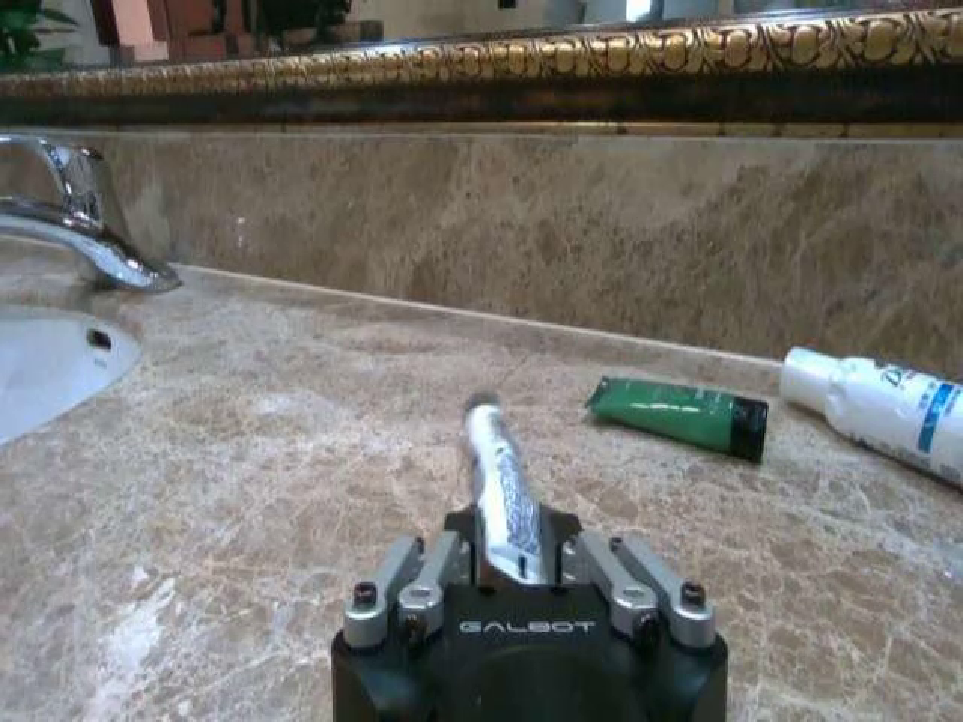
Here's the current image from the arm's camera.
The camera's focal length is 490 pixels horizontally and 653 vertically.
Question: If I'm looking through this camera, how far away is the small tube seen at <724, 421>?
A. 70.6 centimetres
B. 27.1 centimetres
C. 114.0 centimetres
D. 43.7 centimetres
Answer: B. 27.1 centimetres

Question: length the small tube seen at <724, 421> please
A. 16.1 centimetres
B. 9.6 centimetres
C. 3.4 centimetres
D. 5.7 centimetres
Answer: B. 9.6 centimetres

